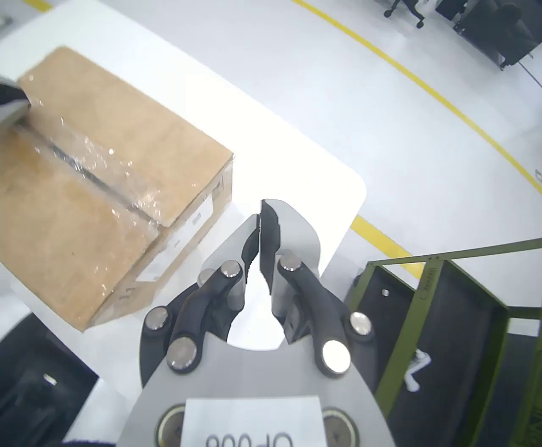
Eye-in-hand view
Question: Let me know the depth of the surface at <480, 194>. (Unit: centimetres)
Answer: 136.1

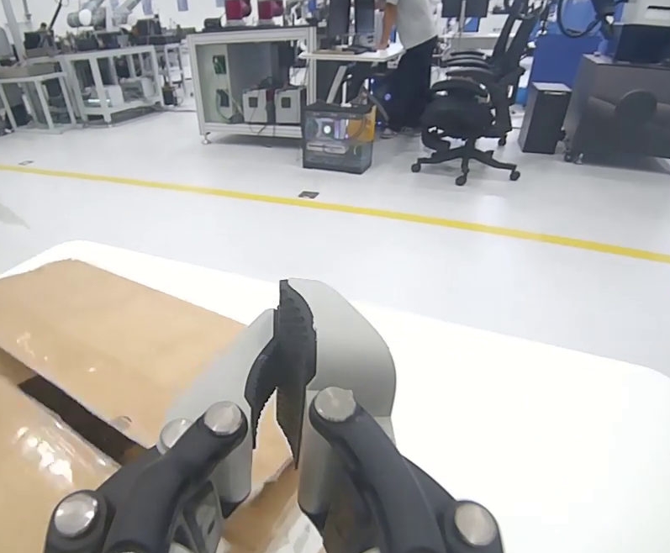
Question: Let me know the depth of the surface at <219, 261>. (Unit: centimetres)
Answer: 191.8

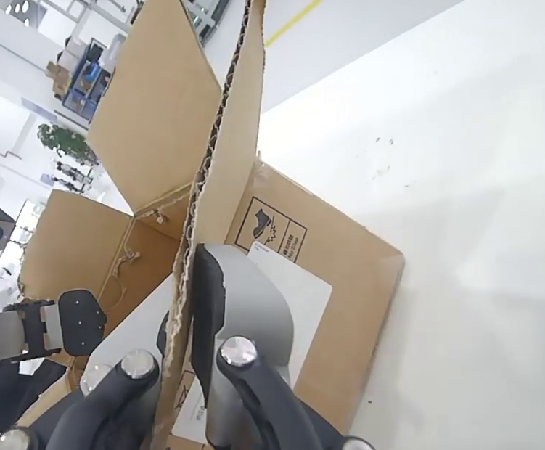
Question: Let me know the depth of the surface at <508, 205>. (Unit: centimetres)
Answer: 27.1

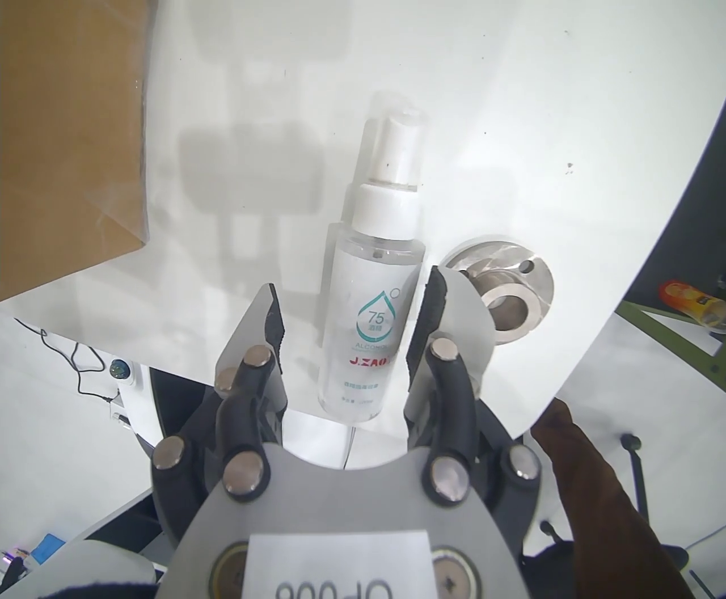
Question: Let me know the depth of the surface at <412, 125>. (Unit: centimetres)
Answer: 11.1

